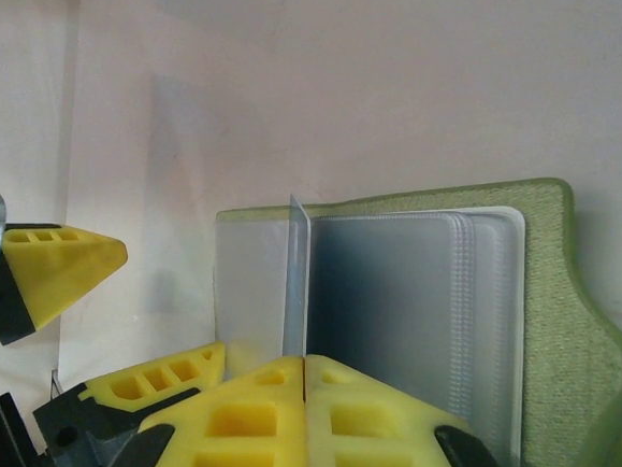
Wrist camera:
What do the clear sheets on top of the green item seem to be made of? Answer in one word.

Plastic

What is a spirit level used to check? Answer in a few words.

Whether a surface is level or plumb

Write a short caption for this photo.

Yellow grippers near clear sleeves on green

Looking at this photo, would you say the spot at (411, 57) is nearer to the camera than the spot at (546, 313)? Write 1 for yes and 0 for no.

0

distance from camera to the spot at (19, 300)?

20.9 centimetres

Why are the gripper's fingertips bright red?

They aren't red; they're yellow.

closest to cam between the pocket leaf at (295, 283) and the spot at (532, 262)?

the spot at (532, 262)

